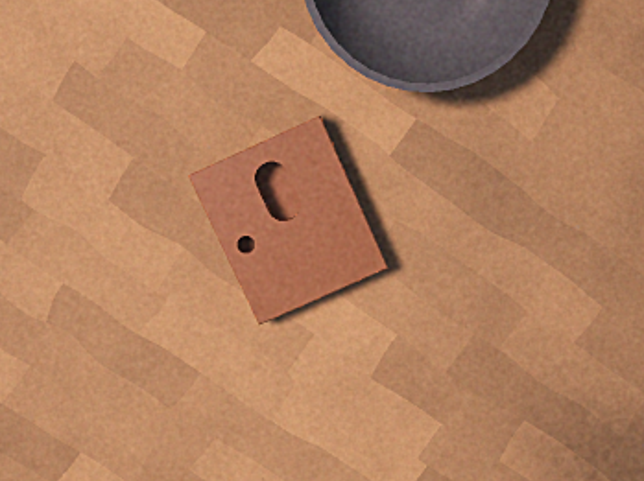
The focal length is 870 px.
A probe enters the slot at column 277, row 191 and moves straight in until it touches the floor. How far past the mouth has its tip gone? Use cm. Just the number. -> 1.0
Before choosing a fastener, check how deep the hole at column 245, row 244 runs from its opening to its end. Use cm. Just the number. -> 0.9
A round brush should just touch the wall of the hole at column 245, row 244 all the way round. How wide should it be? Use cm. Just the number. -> 0.7
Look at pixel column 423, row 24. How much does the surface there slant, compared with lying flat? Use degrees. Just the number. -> 0
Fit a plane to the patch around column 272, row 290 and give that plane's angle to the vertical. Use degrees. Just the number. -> 90
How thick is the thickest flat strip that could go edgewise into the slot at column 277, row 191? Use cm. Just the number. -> 1.3
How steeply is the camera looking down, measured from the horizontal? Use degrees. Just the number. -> 83
